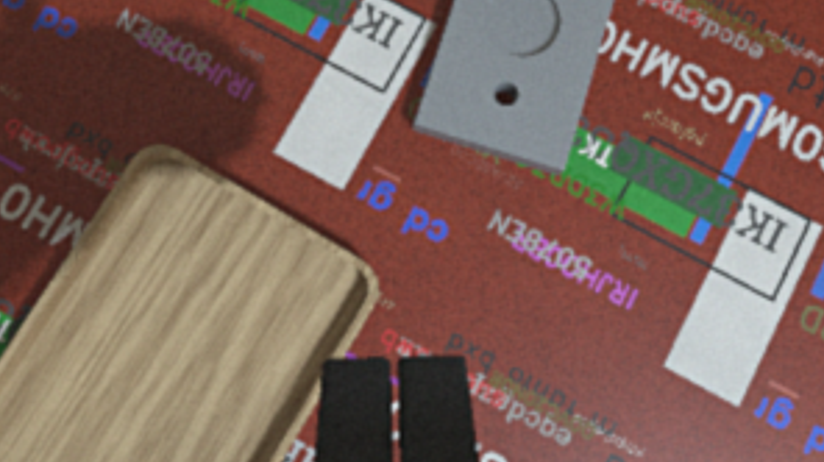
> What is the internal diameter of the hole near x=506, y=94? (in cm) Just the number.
1
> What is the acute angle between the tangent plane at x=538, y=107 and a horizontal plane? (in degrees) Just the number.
0
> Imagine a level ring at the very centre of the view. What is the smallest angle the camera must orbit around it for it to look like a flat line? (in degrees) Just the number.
85
